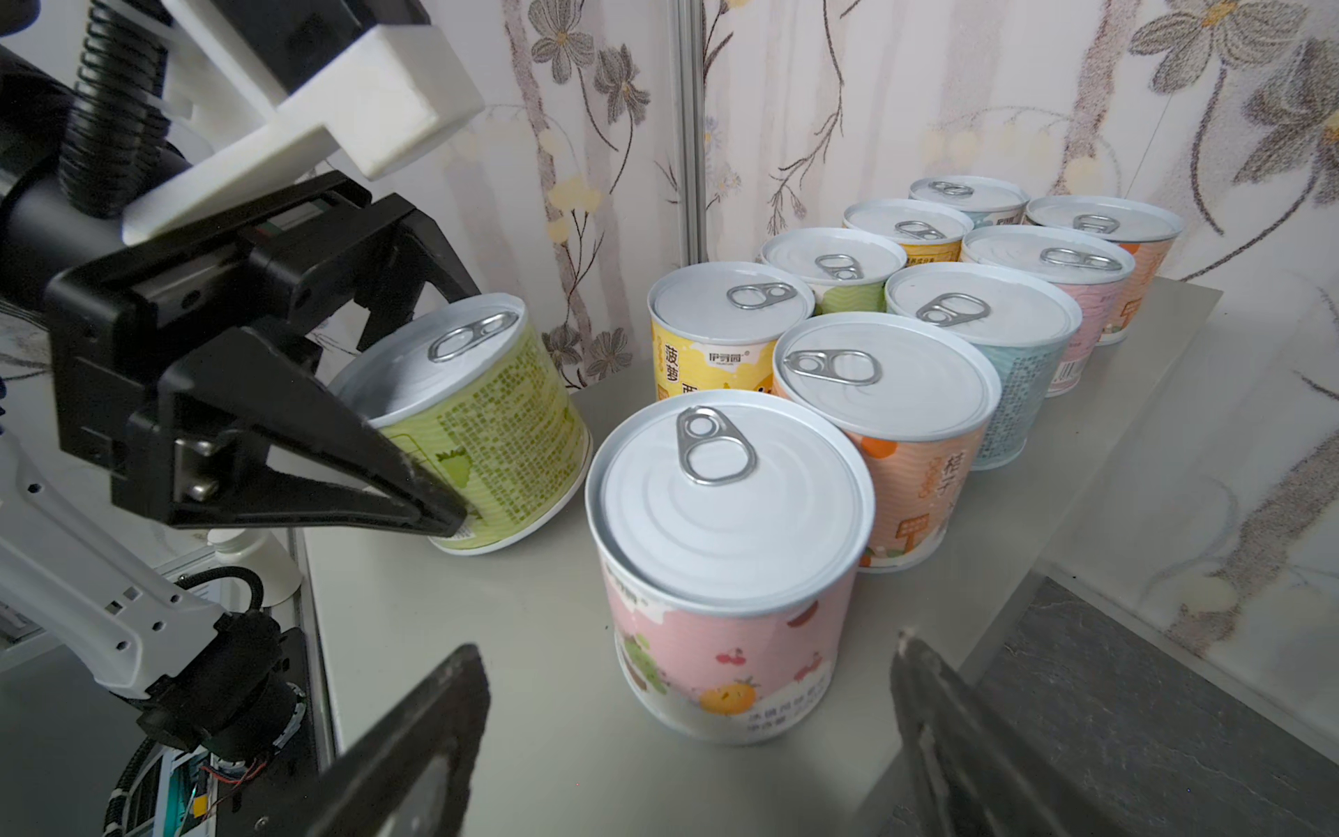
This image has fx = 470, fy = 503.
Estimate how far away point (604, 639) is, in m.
0.159
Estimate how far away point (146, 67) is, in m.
0.110
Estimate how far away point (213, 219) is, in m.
0.131
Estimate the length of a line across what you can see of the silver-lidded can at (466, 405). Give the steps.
True size ≈ 8.7 cm
Edge pixels: (411, 322), (544, 522)
Size in the image = √((544 - 411)² + (522 - 322)²) = 240 px
